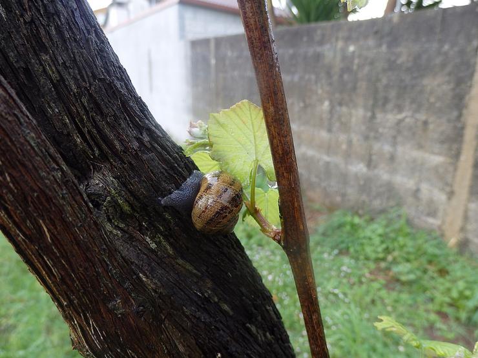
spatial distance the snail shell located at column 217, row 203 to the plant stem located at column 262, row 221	2.5 centimeters
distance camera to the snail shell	25.6 centimeters
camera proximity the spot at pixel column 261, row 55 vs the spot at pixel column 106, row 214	The spot at pixel column 261, row 55
